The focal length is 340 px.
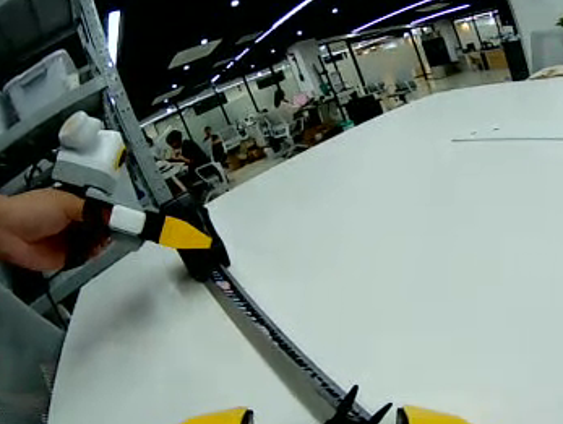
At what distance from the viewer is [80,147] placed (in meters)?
0.30

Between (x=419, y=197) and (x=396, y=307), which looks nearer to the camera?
(x=396, y=307)

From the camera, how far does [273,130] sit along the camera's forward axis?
553.9 cm

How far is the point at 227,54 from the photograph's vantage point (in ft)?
18.16

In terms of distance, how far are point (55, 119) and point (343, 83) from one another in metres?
5.14

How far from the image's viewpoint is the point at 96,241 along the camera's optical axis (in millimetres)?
324

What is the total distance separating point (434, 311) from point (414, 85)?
565.9 cm

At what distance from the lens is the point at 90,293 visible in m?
0.53

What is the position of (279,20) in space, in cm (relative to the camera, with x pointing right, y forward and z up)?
(-12.3, 528.8, 331.3)

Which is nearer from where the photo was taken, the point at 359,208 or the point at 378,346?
the point at 378,346

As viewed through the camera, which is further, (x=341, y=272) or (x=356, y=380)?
(x=341, y=272)

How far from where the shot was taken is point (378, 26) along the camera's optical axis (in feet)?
16.95

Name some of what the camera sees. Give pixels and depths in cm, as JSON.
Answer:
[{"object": "hook", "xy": [352, 423], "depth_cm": 10.7}]

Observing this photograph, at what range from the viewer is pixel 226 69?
18.442 feet

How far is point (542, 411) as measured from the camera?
82 mm

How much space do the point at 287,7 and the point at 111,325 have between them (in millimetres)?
5837

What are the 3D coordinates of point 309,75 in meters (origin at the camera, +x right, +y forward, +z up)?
(0.415, 5.547, 2.339)

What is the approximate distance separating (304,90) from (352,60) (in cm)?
96.8
